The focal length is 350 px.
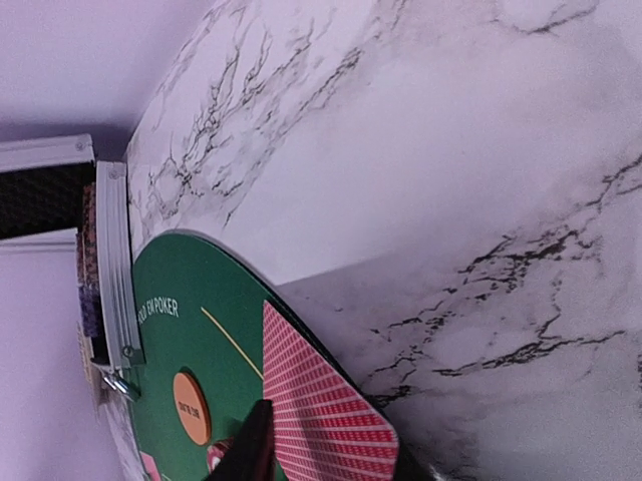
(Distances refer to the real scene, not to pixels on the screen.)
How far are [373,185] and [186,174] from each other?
0.455 ft

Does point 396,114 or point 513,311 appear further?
point 396,114

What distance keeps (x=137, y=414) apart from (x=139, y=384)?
7.1cm

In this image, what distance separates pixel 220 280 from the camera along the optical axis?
15.7cm

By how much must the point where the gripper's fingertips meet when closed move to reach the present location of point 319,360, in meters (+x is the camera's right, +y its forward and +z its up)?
(0.001, 0.000, 0.017)

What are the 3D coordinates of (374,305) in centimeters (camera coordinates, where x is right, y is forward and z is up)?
(1.7, 9.6, -1.9)

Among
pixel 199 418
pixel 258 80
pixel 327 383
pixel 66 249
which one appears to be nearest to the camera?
pixel 327 383

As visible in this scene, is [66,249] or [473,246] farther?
[66,249]

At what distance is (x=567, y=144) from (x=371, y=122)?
2.16 inches

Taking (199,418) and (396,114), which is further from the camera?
(199,418)

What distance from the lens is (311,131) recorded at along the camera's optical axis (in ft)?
0.377

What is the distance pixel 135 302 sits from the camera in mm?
286

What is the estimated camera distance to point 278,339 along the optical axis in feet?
0.386

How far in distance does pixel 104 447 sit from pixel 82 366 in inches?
8.63

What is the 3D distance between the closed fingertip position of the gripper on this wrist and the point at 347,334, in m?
0.026

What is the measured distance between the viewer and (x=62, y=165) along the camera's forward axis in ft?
0.920

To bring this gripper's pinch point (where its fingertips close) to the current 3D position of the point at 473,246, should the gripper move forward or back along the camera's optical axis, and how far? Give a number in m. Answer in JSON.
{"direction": "back", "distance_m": 0.019}

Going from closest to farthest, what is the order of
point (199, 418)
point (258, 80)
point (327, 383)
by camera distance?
point (327, 383)
point (258, 80)
point (199, 418)

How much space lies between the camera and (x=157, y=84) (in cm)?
25.6

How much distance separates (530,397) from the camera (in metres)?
0.062

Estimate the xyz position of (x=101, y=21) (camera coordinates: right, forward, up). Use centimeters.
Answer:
(-15.1, 18.1, 15.4)

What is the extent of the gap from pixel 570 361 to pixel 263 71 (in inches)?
5.83

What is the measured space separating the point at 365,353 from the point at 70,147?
0.343 metres

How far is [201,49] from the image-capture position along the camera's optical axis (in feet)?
0.621

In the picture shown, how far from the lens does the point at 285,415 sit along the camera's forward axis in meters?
0.104

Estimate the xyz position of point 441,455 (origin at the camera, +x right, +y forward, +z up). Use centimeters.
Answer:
(3.5, 7.7, -5.9)

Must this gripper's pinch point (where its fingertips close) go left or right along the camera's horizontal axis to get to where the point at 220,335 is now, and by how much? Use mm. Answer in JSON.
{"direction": "left", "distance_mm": 46}
